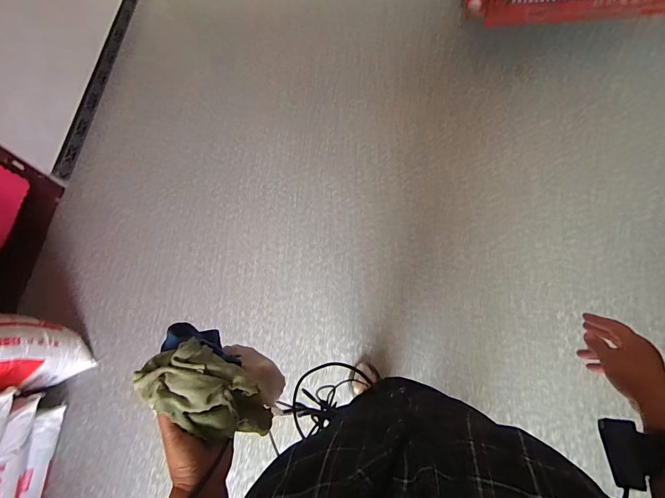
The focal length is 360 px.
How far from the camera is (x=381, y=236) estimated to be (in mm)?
1552

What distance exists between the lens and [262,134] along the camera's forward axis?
6.471ft

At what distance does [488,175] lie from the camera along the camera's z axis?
1.54m

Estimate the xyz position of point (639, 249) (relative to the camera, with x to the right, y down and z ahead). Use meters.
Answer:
(1.121, 0.001, 1.317)

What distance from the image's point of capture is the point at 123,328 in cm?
160.2

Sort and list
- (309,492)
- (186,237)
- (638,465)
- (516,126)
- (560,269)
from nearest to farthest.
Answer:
(309,492) → (638,465) → (560,269) → (516,126) → (186,237)

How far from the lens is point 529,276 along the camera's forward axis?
135.8 centimetres

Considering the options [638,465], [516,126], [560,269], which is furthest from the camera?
[516,126]

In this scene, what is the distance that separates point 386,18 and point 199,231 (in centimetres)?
162.7

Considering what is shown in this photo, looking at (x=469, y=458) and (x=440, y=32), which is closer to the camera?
(x=469, y=458)

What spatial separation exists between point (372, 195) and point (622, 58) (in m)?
1.27

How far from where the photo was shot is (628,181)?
1413 millimetres

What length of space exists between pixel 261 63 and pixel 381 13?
774 millimetres

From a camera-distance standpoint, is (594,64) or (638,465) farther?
(594,64)

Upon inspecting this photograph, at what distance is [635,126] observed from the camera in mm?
1485

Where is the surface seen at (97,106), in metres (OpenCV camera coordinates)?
(-1.421, -0.862, 2.178)

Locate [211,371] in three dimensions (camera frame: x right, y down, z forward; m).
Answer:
(-0.147, 0.149, 0.438)

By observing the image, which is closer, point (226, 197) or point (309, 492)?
point (309, 492)

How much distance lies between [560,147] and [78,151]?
2497mm

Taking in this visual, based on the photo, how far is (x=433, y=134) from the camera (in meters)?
1.69

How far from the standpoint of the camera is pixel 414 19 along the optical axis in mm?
2017

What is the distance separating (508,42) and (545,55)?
0.591ft

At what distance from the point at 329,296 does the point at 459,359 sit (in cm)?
54.9
